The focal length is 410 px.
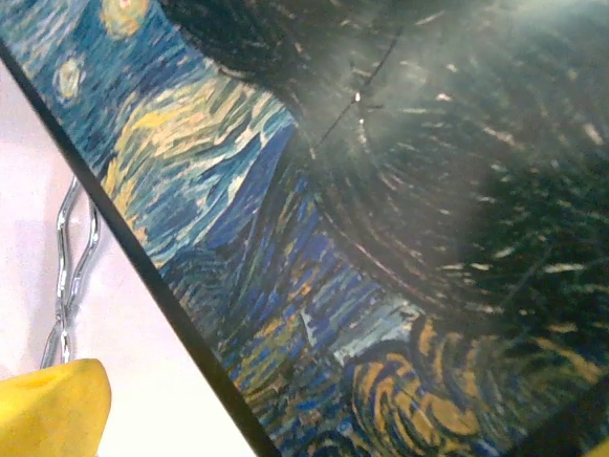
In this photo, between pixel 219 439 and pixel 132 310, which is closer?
pixel 219 439

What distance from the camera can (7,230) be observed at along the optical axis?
10.63 inches

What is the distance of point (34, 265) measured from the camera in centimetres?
25.1

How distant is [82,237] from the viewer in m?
0.225

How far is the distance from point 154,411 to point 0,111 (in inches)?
9.21

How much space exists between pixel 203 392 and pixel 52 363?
4.59 inches

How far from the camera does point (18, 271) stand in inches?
10.27

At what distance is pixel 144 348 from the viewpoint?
0.197m

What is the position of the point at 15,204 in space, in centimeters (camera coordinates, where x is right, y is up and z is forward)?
(-18.7, 1.5, 26.6)

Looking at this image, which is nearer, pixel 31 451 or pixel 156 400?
pixel 31 451

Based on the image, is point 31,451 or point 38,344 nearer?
point 31,451

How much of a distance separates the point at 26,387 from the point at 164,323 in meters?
0.114

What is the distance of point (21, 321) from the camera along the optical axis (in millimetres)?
256

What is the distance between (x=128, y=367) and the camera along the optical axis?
203 mm

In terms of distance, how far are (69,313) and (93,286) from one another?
0.088 ft

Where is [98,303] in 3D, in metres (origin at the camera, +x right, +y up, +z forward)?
(-0.108, -0.039, 0.217)

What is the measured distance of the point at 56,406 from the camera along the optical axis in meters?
0.077

